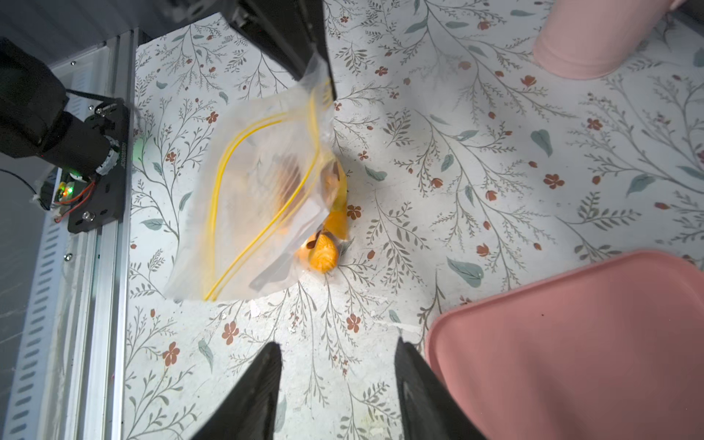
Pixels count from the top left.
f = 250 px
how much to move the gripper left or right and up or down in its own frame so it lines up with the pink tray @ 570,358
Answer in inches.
Go 6.9 inches right and 3.5 inches down.
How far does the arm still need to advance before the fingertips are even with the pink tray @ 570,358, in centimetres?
6.3 centimetres forward.
